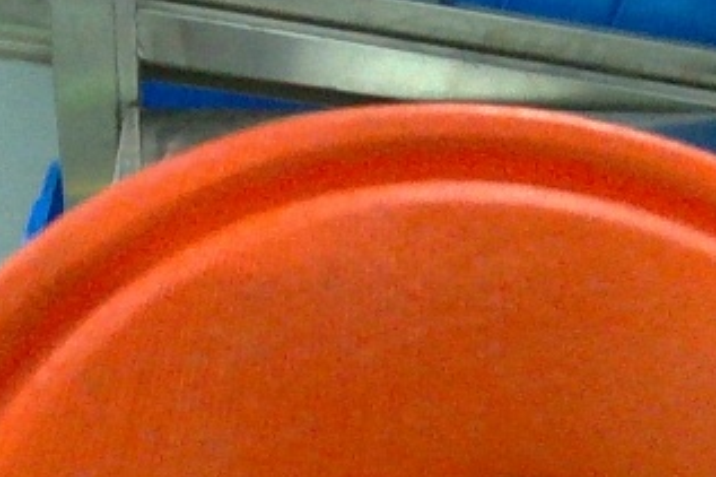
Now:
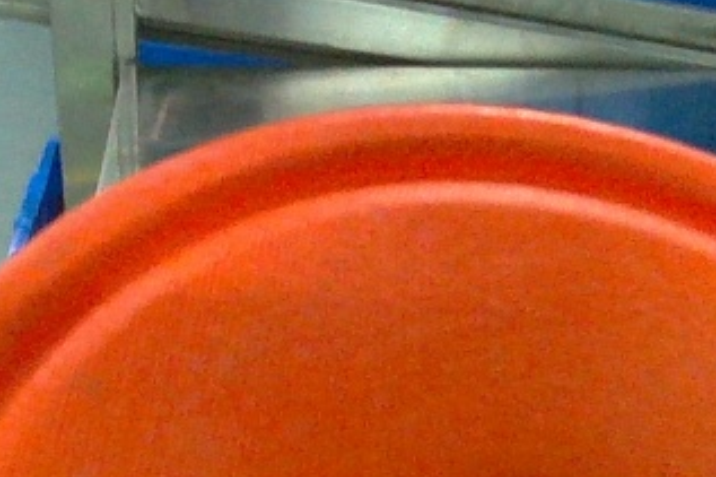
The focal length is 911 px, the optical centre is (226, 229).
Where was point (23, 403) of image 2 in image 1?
moved
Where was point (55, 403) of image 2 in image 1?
moved
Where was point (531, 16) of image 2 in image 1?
[537, 57]
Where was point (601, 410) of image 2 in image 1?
moved
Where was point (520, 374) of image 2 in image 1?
moved
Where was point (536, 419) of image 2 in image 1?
moved
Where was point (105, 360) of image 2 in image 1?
moved
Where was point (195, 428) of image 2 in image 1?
moved
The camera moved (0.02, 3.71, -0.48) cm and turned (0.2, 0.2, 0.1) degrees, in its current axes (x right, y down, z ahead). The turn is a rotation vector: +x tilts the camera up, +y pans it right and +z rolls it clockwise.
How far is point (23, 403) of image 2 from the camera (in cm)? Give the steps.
Match in image 1: it moved, so can't triangulate
Estimated depth: about 8.0 cm
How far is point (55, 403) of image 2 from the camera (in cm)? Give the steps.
Match in image 1: it moved, so can't triangulate
Estimated depth: about 8.0 cm
